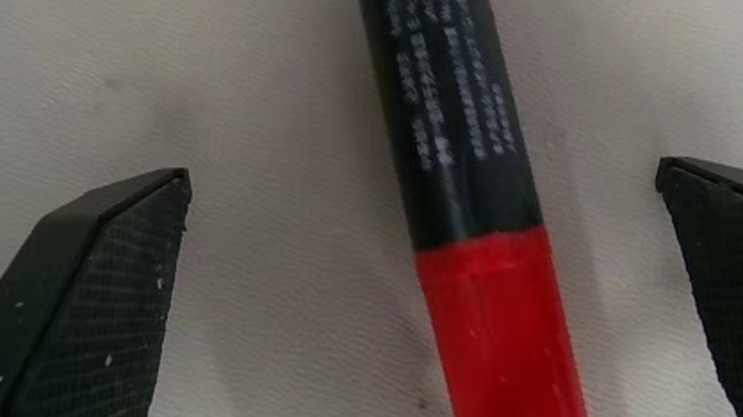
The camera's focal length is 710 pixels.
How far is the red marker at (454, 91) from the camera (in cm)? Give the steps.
Real size ≈ 1.7 cm
Edge pixels: (381, 108), (508, 80)
Size in the image = √((508 - 381)² + (108 - 80)²) = 130 px
Distance = focal length · real size / size in the image = 710 · 1.7 / 130 = 9.3 cm
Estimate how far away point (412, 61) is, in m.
0.092
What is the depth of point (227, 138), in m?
0.106
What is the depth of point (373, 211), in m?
0.104
